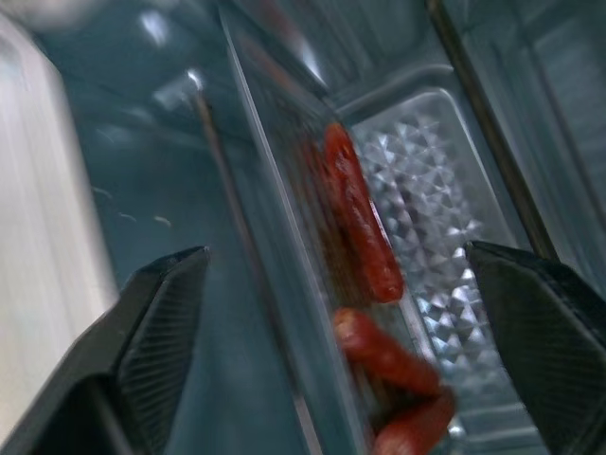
1. How much distance separates the camera from point (555, 286), in cm? Roughly is fine.
7
2. From where this photo was taken, how far away is point (550, 415), in cm? Roughly is fine.
7
3. Point (580, 318) — depth, in cm? Roughly is fine.
6
4. distance camera point (172, 284)
Report lengths in cm. Roughly is fine.
7
